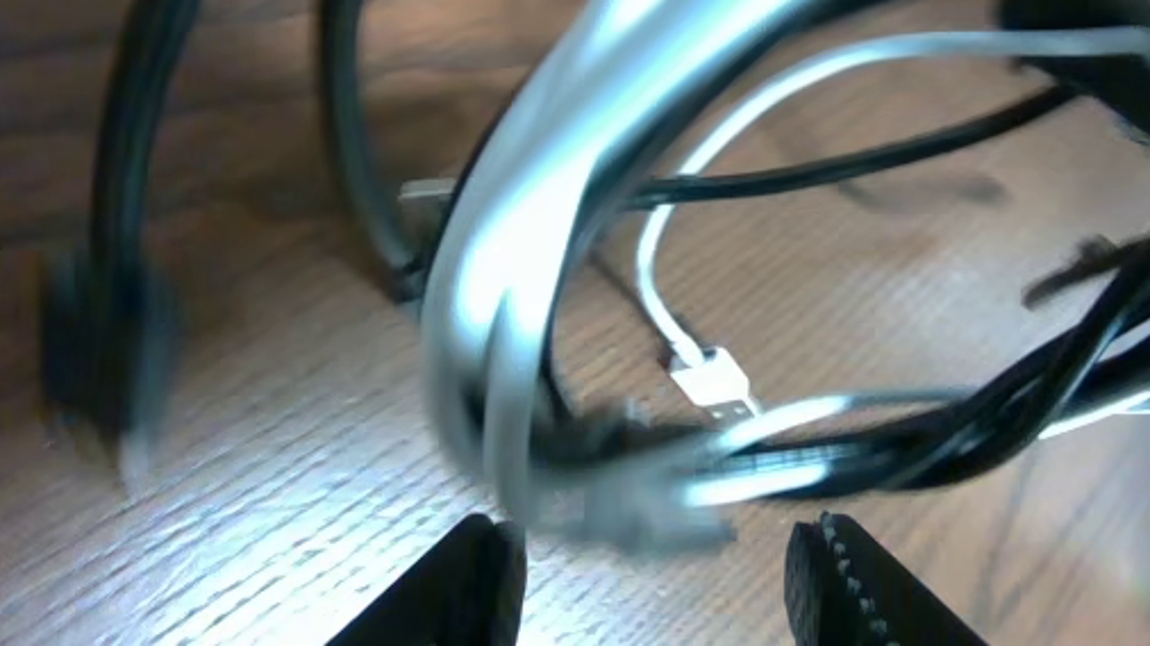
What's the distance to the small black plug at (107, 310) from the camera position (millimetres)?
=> 115 mm.
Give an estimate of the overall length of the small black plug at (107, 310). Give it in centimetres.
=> 2.9 cm.
